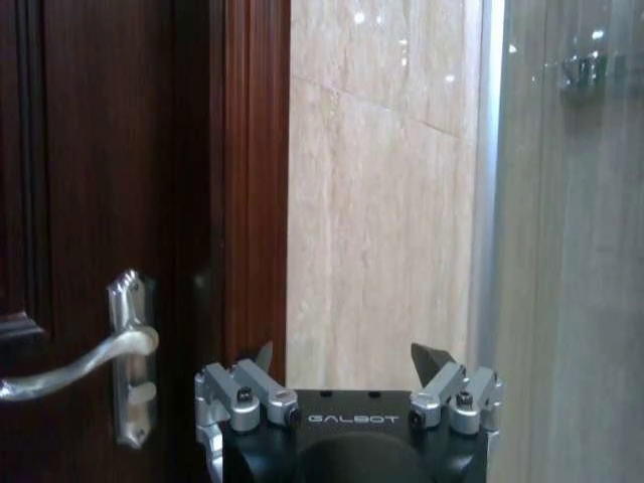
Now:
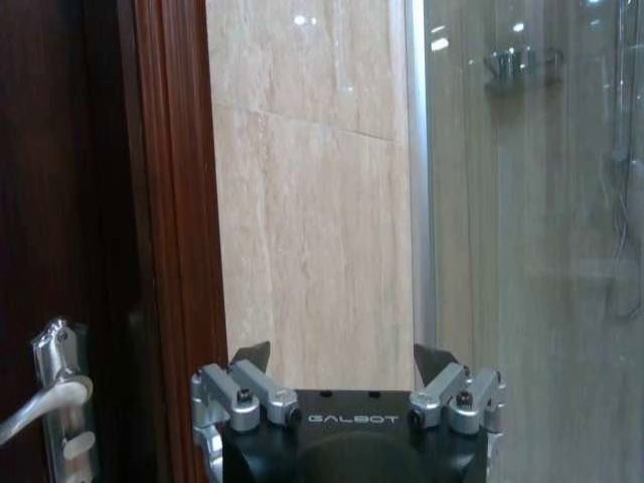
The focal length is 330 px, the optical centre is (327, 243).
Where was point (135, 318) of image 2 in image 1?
[201, 279]
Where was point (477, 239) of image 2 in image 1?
[548, 254]
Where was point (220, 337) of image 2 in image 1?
[281, 310]
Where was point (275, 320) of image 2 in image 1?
[332, 305]
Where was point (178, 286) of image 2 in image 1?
[245, 252]
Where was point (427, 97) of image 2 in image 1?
[500, 95]
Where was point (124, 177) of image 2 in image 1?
[201, 138]
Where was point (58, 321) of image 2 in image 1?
[131, 272]
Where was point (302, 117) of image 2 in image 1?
[373, 100]
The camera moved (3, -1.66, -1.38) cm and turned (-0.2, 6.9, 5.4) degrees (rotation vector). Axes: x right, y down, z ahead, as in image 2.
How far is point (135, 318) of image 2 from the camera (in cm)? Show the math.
In image 1: (201, 279)
Lens distortion: small, but non-square pixels can throw off triangulation
Depth by eye: about 33.9 cm
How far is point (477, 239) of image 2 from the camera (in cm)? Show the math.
In image 1: (548, 254)
Lens distortion: small
Corrected for the turn = (548, 254) rotated by (0.2, -6.9, -5.4) degrees = (495, 235)
Parallax in x = 495 - 477 = 18 px
Pixels from centre = 495 - 327 = 168 px
Depth = (focal length * move right - pixels from centre * move ahead) / parallax = (330 * 3 - 168 * (-1.38)) / 18 = (990 - (-231.84)) / 18 = 1221.84 / 18 = 67.9 cm
